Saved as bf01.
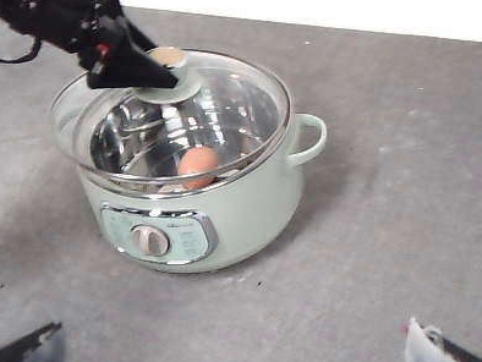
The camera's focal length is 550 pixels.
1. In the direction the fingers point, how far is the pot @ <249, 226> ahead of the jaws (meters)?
0.399 m
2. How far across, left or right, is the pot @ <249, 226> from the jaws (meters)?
0.004 m right
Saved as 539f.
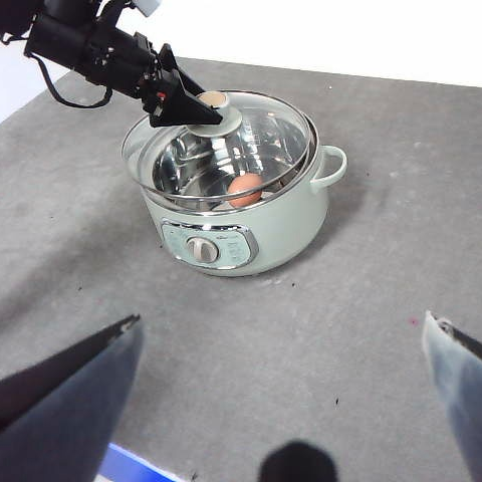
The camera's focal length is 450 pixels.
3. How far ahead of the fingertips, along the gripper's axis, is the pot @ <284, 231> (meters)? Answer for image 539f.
0.394 m
